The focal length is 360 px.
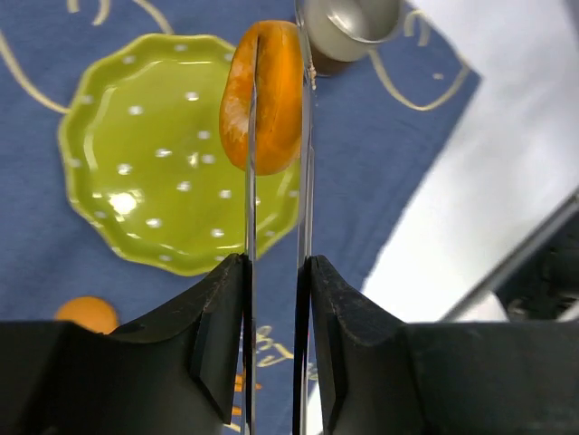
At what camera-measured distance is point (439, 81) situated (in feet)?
1.306

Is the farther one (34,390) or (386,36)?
(386,36)

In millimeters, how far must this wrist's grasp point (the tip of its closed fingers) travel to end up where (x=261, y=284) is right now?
176

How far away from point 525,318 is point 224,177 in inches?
16.04

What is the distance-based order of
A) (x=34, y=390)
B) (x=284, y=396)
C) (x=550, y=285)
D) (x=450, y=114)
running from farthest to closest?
1. (x=550, y=285)
2. (x=450, y=114)
3. (x=284, y=396)
4. (x=34, y=390)

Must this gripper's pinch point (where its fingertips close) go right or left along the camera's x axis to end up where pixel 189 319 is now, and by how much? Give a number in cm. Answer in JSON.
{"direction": "left", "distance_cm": 1.7}

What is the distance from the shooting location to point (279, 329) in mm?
324

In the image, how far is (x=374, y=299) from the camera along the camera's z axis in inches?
14.34

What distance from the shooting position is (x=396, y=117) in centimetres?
37.5

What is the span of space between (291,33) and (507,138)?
38.7cm

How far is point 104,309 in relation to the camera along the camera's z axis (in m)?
0.269

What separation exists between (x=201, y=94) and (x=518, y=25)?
43.2cm

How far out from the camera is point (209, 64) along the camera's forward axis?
30.0 centimetres

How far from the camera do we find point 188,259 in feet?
0.949

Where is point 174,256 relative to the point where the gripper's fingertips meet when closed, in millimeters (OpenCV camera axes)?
(-89, 11, 136)

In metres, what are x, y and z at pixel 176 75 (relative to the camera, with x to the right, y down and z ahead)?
(-0.095, -0.121, 0.291)

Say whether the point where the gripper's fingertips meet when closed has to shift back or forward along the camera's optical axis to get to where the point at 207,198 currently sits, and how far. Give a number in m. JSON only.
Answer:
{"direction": "forward", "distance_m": 0.150}

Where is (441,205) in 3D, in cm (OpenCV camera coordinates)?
(17.0, -2.0, 40.1)

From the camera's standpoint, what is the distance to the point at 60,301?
0.856 feet

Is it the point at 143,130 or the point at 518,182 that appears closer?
the point at 143,130

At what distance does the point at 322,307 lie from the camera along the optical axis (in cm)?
10.6

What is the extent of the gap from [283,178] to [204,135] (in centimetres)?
7.8

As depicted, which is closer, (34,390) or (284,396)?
(34,390)

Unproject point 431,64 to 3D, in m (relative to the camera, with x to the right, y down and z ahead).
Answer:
(0.157, -0.177, 0.395)

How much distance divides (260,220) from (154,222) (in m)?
0.088

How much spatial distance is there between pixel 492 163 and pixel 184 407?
463mm

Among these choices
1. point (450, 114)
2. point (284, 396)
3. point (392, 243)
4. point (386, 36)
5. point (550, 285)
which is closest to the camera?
point (386, 36)
